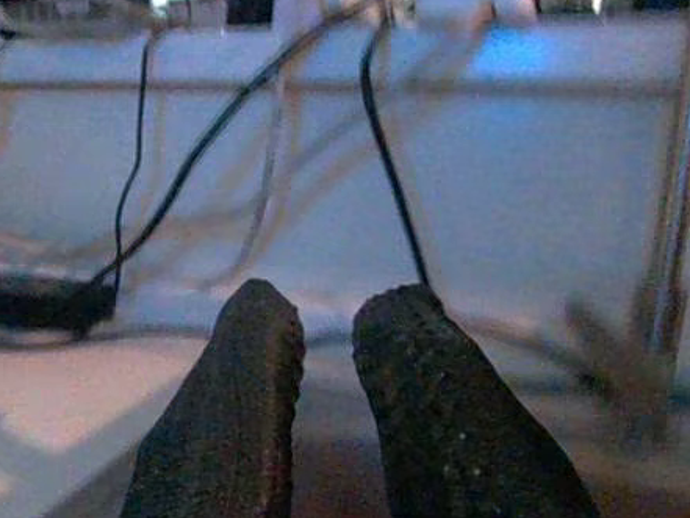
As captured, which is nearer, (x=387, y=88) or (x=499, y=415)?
(x=499, y=415)

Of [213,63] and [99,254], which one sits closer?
[213,63]

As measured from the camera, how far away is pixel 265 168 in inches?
17.81

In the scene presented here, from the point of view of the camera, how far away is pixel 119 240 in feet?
1.612

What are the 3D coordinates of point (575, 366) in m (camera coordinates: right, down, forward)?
(0.145, 0.069, 0.413)

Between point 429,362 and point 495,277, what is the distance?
0.362 meters

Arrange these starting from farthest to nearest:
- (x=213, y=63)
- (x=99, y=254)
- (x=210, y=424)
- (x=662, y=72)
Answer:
(x=99, y=254), (x=213, y=63), (x=662, y=72), (x=210, y=424)

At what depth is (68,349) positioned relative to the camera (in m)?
0.453

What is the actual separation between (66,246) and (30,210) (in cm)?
4.9

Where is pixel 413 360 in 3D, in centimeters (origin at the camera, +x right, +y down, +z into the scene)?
(0.8, 1.3, 7.9)

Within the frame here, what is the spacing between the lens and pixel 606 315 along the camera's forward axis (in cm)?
41.5

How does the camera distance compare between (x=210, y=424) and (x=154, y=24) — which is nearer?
(x=210, y=424)

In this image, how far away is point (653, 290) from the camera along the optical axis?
375mm

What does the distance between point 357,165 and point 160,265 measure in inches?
7.31

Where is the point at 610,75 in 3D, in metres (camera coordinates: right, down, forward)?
(0.155, -0.108, 0.383)

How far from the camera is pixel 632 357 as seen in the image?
1.137 feet

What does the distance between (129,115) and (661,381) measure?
40.3cm

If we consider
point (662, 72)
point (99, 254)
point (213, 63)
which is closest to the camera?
point (662, 72)

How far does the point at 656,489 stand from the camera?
342 mm

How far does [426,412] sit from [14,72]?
53.6 cm

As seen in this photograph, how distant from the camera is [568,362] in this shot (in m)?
0.415

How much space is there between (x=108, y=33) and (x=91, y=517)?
33.8 centimetres

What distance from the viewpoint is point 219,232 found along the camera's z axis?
0.480 metres
